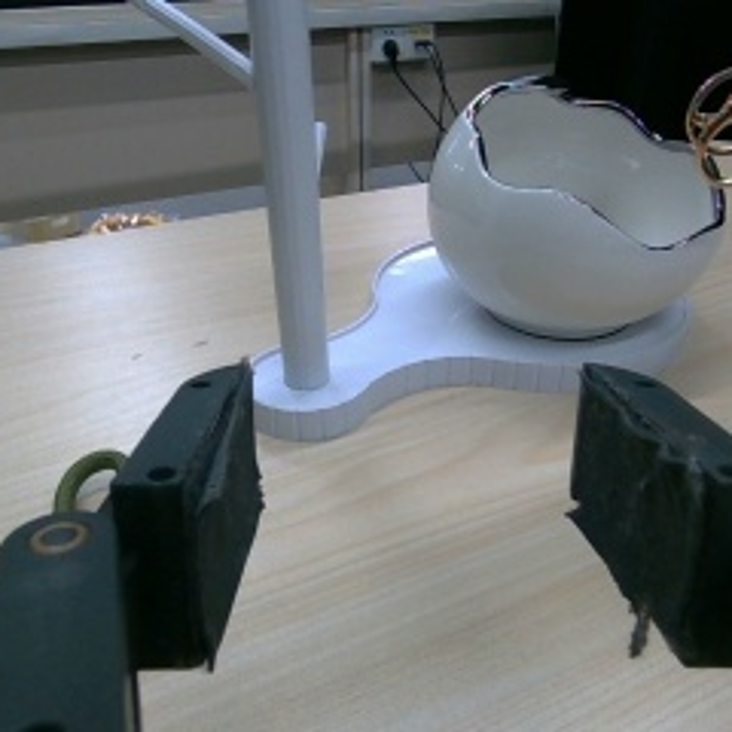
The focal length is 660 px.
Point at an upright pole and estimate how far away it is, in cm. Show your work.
Location: (288, 184)
Edges: (267, 196), (319, 191)
Apparent span = √((319 − 267)² + (196 − 191)²) = 52 px
True span ≈ 1.9 cm
Distance = focal length × true span / apparent span = 660 × 1.9 / 52 = 24.1 cm
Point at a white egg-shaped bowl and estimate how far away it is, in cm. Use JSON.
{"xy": [571, 230], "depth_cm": 26.1}
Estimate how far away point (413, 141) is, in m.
1.740
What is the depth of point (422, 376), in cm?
30.3
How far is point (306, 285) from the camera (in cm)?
26.1
